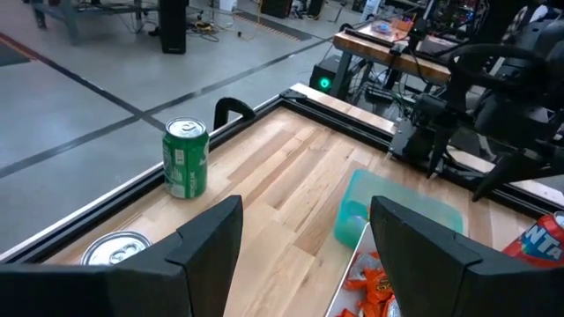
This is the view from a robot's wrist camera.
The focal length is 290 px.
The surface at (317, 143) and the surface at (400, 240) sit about 23.4 inches from each other.
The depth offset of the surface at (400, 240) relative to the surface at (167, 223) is -13.2 inches.
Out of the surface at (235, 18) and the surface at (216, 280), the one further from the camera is the surface at (235, 18).
